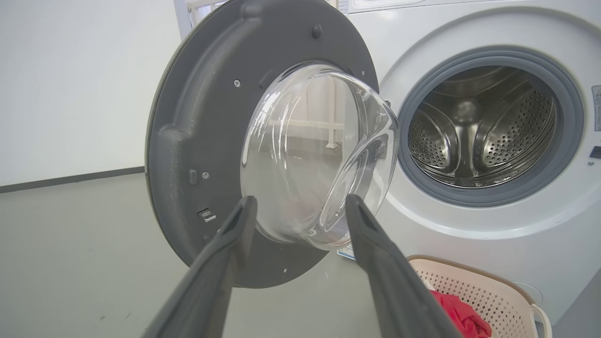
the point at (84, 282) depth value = 0.722 m
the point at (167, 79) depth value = 0.197 m
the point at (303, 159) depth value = 0.284 m
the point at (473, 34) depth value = 0.393 m
